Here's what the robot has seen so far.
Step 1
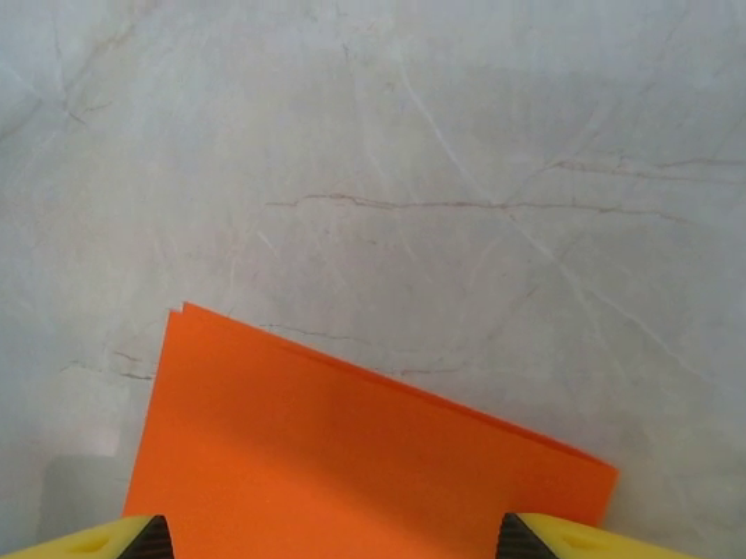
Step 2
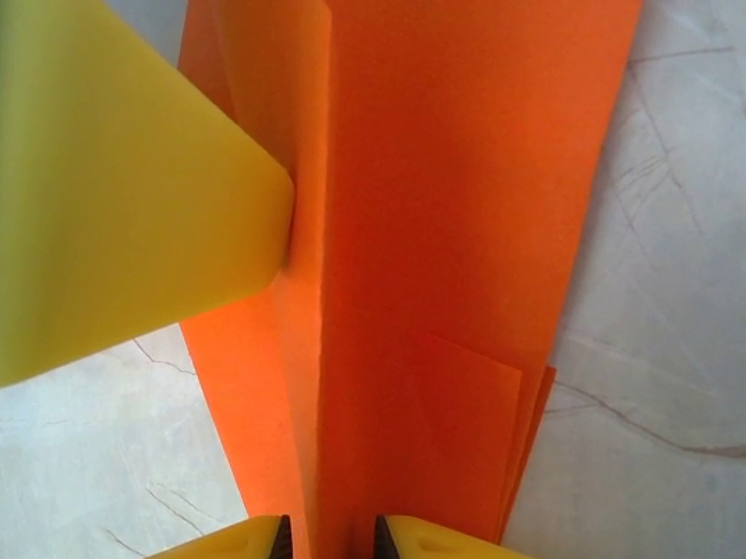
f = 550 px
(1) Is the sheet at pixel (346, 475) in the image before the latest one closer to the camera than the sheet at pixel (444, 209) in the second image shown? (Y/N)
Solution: N.
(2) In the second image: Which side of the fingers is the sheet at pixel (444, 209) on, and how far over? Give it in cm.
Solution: right 1.7
